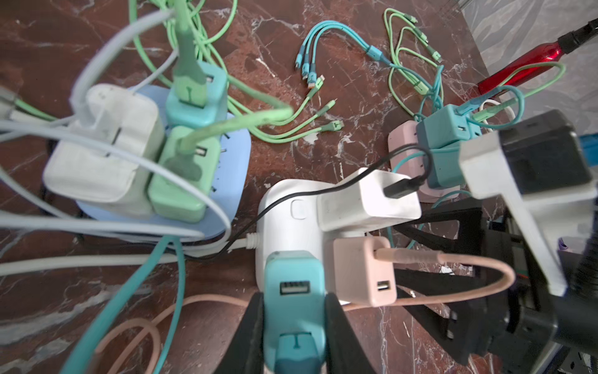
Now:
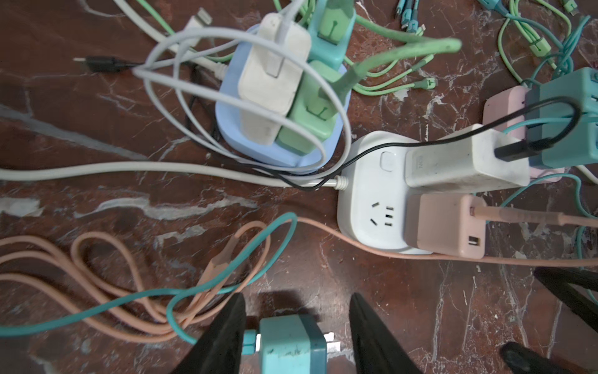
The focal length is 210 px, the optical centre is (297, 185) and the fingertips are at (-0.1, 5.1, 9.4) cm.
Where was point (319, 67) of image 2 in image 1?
[181, 133]
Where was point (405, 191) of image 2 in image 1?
[321, 237]
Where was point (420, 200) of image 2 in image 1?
[333, 247]
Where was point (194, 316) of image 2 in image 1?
out of view
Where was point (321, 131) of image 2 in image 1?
[192, 204]
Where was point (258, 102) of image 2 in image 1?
[76, 193]
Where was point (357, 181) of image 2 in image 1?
[267, 237]
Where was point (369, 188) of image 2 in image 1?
[283, 241]
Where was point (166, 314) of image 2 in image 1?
out of view
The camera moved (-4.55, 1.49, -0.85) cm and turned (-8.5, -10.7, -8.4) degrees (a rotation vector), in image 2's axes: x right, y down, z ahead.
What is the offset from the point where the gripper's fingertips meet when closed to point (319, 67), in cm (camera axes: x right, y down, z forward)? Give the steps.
Match in image 1: (181, 133)
Lens distortion: small
Without the rotation = (181, 133) rotated by (8.5, 10.7, 8.4) degrees = (234, 90)
Disparity in x = 234 - 319 = -85 px
Pixels from centre = 234 - 297 = -63 px
Depth = (focal length * move right - pixels from centre * move ahead) / disparity = (210 * (-4.55) - (-63) * (-0.85)) / (-85) = (-955.5 - 53.55) / (-85) = -1009.05 / (-85) = 11.9 cm
Right of the camera: about 1.2 cm
Down from the camera: about -6.3 cm
Offset = (right, down, depth) - fingertips = (1.2, -6.3, 11.9) - (-0.1, 5.1, 9.4) = (1.3, -11.4, 2.5) cm
Between the fingers? no
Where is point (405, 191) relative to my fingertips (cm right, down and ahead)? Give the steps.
Match in image 1: (321, 237)
Lens distortion: small
Without the rotation = (321, 237) rotated by (8.5, 10.7, 8.4) degrees = (355, 212)
Disparity in x = 355 - 405 = -50 px
Pixels from centre = 355 - 297 = 58 px
Depth = (focal length * move right - pixels from centre * move ahead) / disparity = (210 * (-4.55) - 58 * (-0.85)) / (-50) = (-955.5 - (-49.3)) / (-50) = -906.2 / (-50) = 18.1 cm
Right of the camera = (x - centre x) * depth / focal length = (405 - 297) * 18.1 / 210 = 9.3 cm
Down from the camera = (y - centre y) * depth / focal length = (191 - 185) * 18.1 / 210 = 0.5 cm
Offset = (right, down, depth) - fingertips = (9.3, 0.5, 18.1) - (-0.1, 5.1, 9.4) = (9.4, -4.6, 8.7) cm
Between the fingers? no
